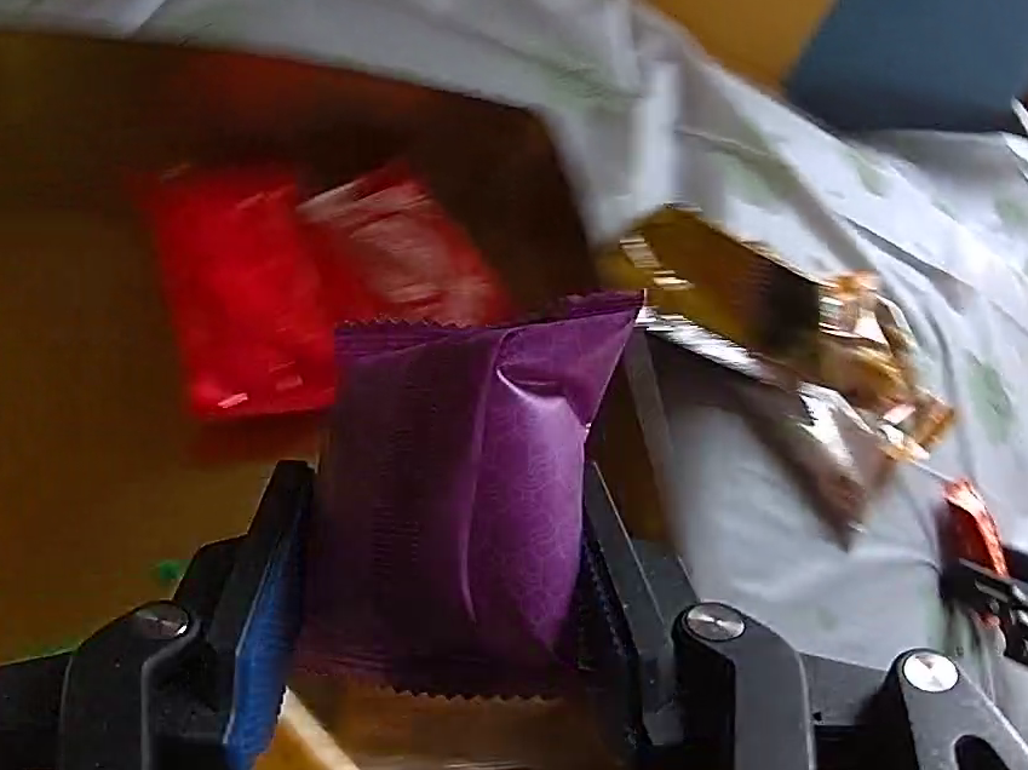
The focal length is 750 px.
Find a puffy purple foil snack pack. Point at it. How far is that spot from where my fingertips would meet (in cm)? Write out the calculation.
Where the fingertips would meet: pixel (432, 475), depth ≈ 13.1 cm
Puffy purple foil snack pack: pixel (447, 532), depth ≈ 8.8 cm
Forward = object depth - fingertip depth = 8.8 - 13.1 = -4.3 cm
Right of the fingertips ≈ 0.2 cm
Down from the fingertips ≈ -0.4 cm
Distance = sqrt(forward^2 + right^2 + down^2) = sqrt((-4.3)^2 + 0.2^2 + (-0.4)^2) = 4.3 cm
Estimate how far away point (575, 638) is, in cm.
8.6
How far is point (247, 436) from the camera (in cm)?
21.2
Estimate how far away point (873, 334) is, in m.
0.307
